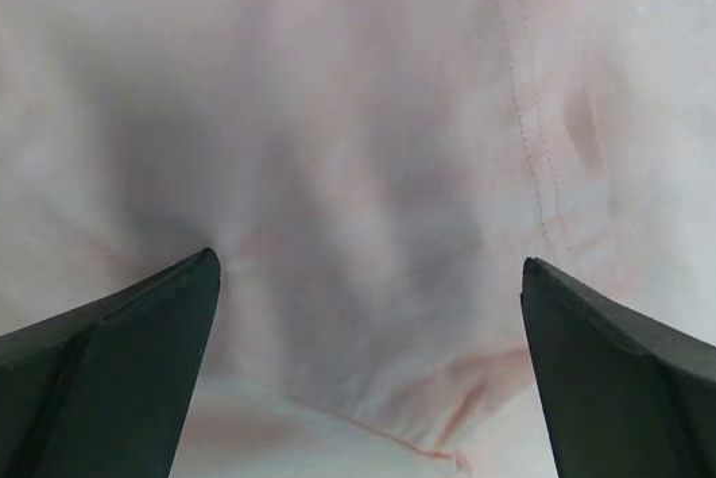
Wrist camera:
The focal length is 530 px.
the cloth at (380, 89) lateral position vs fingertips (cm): 0.3 right
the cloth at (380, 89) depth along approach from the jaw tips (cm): 4.5
